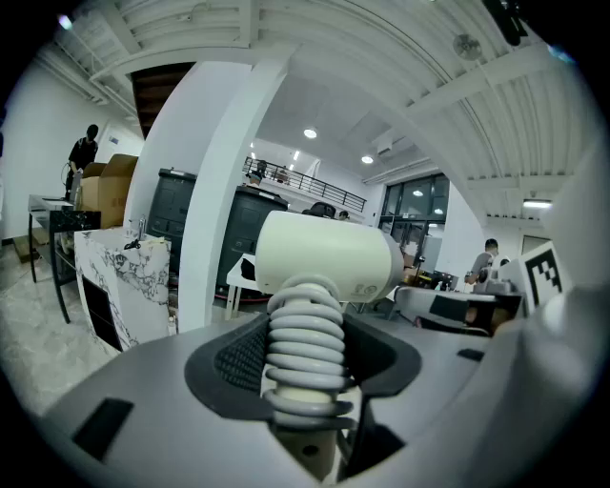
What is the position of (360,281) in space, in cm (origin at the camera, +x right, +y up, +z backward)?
(4.1, -2.8, -9.9)

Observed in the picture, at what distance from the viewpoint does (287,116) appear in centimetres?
419.9

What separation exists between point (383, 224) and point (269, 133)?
6.486 meters

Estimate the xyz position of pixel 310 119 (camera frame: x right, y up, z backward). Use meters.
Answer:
(0.197, 4.435, -4.184)

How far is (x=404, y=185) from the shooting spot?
5.332 metres

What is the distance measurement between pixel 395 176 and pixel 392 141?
173.2cm

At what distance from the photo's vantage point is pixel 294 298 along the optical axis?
0.087 metres

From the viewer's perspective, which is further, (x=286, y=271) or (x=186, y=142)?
(x=186, y=142)

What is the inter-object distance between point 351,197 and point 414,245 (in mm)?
3573

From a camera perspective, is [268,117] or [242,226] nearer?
[242,226]

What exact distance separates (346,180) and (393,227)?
10.048ft

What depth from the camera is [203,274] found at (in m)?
0.848

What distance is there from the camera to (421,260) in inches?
139.38

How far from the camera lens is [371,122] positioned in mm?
3675

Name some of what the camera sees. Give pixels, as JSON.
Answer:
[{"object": "grey cord", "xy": [305, 347]}]

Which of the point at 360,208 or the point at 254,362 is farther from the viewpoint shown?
the point at 360,208

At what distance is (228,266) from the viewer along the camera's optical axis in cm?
115.5

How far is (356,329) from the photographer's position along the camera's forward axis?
7.2 cm
